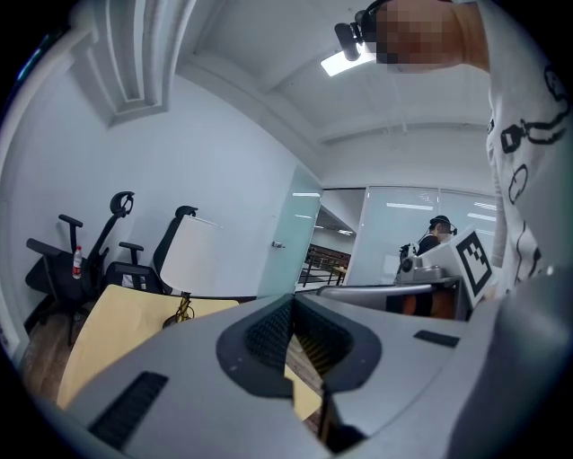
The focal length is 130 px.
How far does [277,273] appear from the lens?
7.116 ft

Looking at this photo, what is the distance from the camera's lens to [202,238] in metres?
0.297

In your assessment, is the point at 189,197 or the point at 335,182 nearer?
the point at 189,197

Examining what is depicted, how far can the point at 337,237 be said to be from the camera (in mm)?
4175

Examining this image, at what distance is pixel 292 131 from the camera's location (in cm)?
205.7

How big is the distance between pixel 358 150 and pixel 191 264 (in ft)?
9.687

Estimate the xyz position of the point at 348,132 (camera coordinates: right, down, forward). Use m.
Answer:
(1.111, -1.748, 1.994)

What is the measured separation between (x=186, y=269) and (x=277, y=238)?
5.937 feet

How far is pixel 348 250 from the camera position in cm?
387.2

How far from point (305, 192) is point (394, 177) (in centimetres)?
149.0

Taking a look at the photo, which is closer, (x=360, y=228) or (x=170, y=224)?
(x=170, y=224)

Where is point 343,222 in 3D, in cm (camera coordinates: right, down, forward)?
(165.8, -20.9, 376.0)

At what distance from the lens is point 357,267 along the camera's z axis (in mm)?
1800

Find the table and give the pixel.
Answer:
(106, 328)

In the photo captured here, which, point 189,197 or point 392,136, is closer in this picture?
point 189,197

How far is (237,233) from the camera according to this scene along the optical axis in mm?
1650

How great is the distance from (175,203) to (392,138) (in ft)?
10.889

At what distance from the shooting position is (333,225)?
4.090 meters
